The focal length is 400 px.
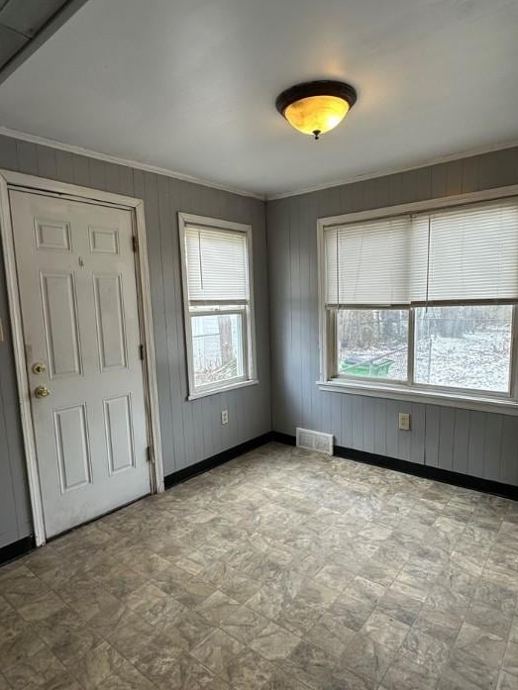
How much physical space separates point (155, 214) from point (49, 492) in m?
2.04

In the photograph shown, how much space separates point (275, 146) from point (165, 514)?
2.59 m

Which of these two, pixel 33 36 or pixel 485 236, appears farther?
pixel 485 236

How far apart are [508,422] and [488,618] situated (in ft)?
4.69

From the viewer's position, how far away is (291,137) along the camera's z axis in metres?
2.50

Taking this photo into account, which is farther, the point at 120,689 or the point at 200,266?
the point at 200,266

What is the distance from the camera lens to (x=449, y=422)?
10.0 feet

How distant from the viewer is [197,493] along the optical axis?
10.1 ft

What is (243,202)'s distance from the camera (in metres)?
3.73

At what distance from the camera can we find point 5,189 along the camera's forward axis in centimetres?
226

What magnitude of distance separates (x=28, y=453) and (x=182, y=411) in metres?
1.18

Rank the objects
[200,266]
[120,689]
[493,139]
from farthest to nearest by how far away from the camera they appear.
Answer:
[200,266]
[493,139]
[120,689]

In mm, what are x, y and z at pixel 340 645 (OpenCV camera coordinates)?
(346, 1282, 1668)

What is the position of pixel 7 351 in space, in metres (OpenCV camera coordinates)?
(-1.42, 0.04, 2.28)

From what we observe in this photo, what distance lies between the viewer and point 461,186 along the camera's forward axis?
2.87 m

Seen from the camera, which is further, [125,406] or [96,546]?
[125,406]

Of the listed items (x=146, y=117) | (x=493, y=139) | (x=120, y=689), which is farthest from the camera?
(x=493, y=139)

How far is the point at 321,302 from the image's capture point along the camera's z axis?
3.65 metres

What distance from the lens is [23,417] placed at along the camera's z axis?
2345mm

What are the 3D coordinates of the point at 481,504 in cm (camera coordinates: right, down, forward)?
(156, 112, 278)

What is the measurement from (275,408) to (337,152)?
2411mm

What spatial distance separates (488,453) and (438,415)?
1.40ft

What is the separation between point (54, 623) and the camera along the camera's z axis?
6.03 ft
